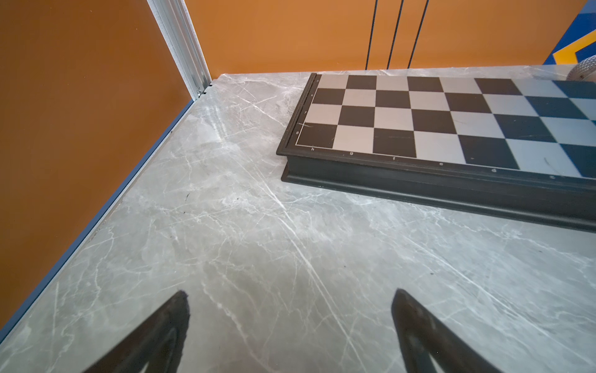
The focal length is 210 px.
Q1. Gripper-to-chessboard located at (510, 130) alignment offset, please.
A1. 19.8 centimeters right and 4.4 centimeters up should do it.

